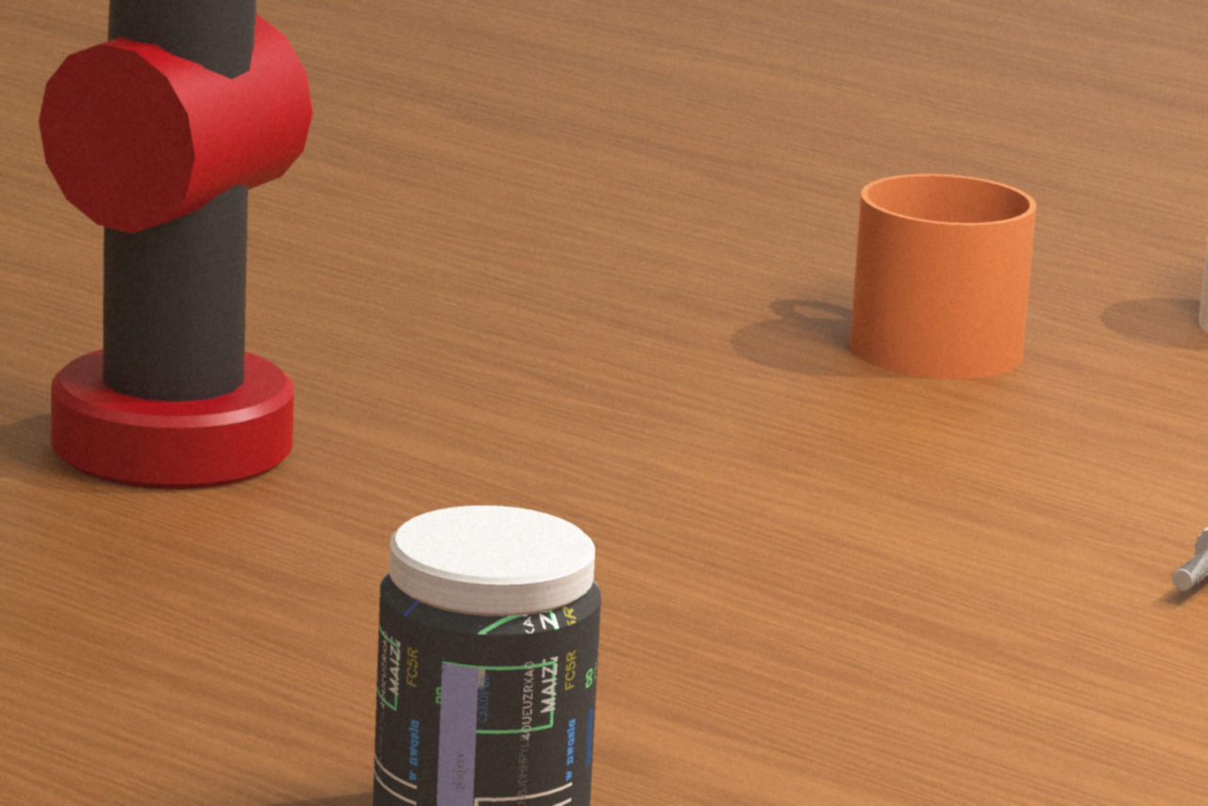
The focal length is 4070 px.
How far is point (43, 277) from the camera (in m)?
2.113
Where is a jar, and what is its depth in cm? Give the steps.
Location: (487, 662)
Endpoints: (377, 653), (597, 661)
Size in pixels = √((597 − 377)² + (661 − 653)²) = 220 px
Actual size ≈ 8.0 cm
Depth = focal length × actual size / size in pixels = 4070 × 8.0 / 220 = 148.0 cm
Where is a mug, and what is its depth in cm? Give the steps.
Location: (942, 276)
Endpoints: (855, 269), (1028, 283)
Size in pixels = √((1028 − 855)² + (283 − 269)²) = 174 px
Actual size ≈ 8.7 cm
Depth = focal length × actual size / size in pixels = 4070 × 8.7 / 174 = 203.5 cm
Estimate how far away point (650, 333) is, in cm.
207.6
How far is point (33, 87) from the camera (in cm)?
246.0
